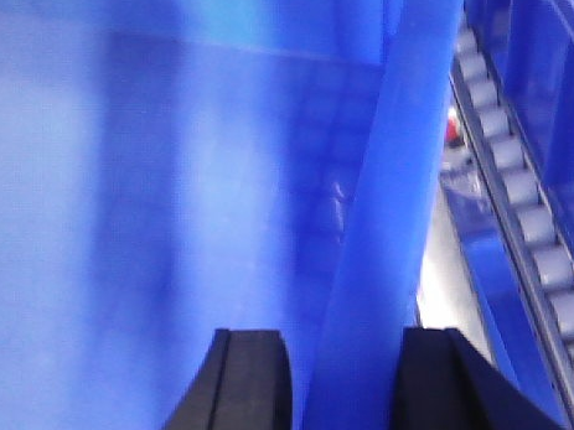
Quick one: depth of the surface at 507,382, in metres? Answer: Somewhere near 0.093 m.
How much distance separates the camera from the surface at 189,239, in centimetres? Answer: Around 31.3 cm.
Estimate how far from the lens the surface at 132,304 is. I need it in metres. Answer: About 0.299 m from the camera.
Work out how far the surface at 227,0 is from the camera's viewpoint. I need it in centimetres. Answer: The surface at 227,0 sits about 34.2 cm away.
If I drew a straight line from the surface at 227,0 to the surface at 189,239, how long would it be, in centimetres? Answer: 13.6 cm
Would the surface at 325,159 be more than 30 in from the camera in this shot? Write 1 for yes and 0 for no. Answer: 0
